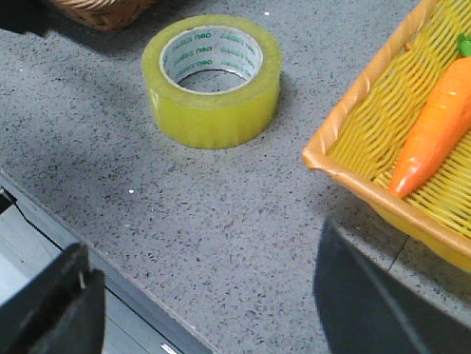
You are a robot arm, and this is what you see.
<question>If the image were mirrored left-to-right, which side would the toy carrot be on relative to the tape, right or left?</question>
<answer>left</answer>
<question>If I'm looking into the lens and want the tape moved next to the toy carrot, do I move it to my right or left?</question>
<answer>left</answer>
